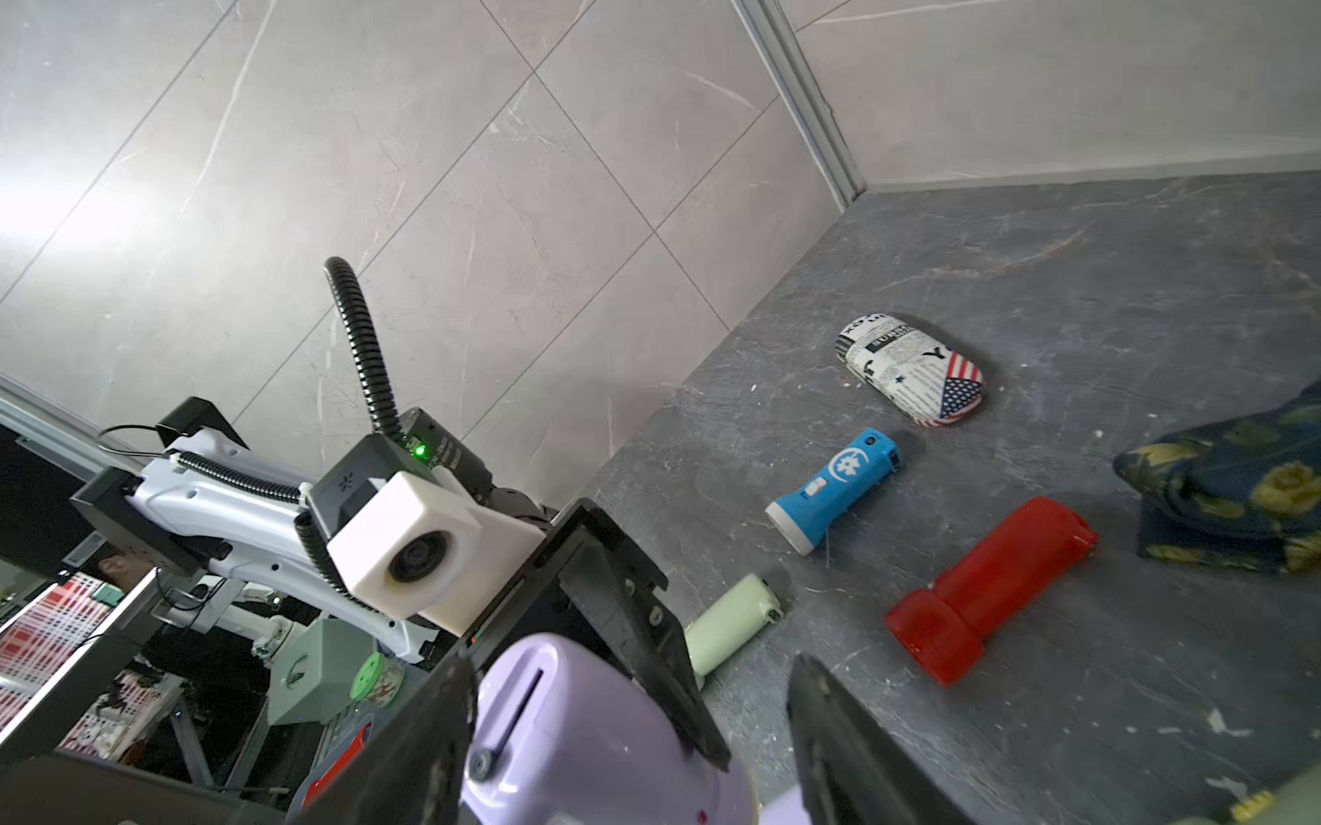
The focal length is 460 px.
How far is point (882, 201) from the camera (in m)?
0.644
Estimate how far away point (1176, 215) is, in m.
0.354
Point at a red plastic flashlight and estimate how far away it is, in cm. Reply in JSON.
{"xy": [942, 620], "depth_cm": 27.0}
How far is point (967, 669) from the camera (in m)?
0.266
